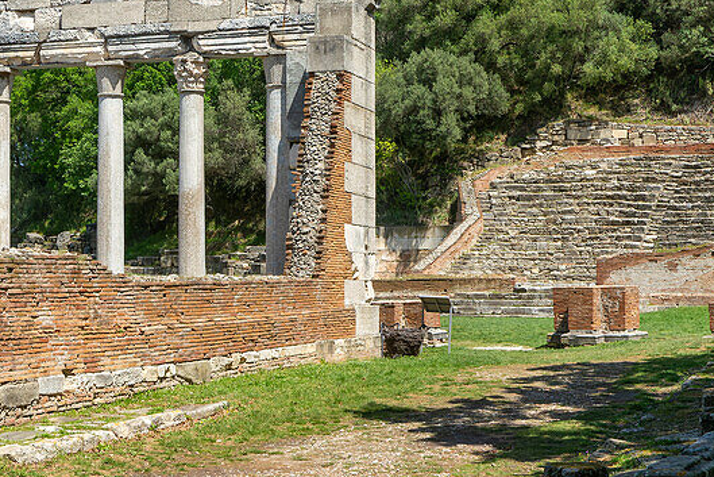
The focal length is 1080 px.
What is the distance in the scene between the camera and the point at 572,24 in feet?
147

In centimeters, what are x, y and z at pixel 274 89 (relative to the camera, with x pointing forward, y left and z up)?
(1937, 149, 267)

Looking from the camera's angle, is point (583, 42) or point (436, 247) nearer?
point (436, 247)

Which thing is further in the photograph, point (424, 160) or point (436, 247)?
point (424, 160)

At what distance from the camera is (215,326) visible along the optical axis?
1462cm

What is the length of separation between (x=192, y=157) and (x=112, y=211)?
192cm

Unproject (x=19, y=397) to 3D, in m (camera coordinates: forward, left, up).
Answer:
(10.71, 3.45, -1.63)

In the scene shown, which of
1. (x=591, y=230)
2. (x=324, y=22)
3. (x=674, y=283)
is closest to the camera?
(x=324, y=22)

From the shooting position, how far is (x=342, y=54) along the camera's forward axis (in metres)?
17.8

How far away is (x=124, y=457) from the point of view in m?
9.84

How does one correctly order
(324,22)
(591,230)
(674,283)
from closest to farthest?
(324,22)
(674,283)
(591,230)

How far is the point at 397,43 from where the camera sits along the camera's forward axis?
4606cm

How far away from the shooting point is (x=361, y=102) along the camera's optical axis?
18.8 metres

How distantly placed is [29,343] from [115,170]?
9799mm

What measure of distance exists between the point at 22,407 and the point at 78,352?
3.74 feet

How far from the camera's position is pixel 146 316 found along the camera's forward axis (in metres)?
13.0

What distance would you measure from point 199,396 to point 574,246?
23.7 metres

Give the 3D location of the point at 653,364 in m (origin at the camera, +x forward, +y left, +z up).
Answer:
(15.59, -4.11, -1.76)

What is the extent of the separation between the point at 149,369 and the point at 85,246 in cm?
2976

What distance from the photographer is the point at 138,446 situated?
10319 mm

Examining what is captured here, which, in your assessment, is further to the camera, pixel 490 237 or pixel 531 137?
pixel 531 137

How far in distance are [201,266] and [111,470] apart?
10366 mm

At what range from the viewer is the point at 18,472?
889 centimetres
